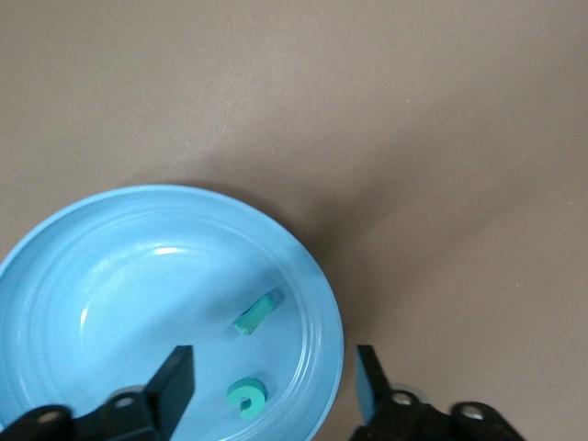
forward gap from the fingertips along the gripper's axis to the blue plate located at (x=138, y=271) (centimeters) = 4.5
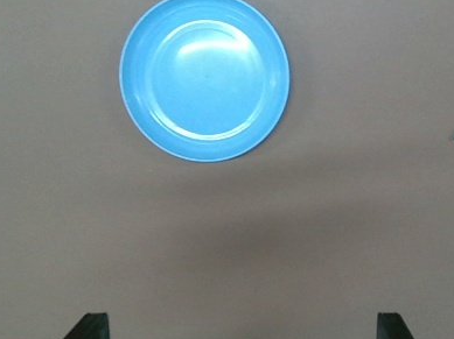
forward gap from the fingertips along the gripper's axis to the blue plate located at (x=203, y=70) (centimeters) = 39.1
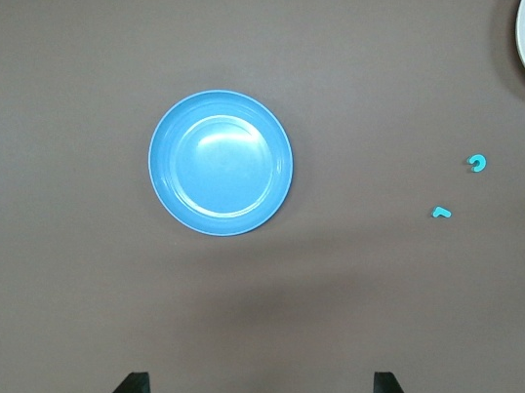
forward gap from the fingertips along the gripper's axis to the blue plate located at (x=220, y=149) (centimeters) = 38.3
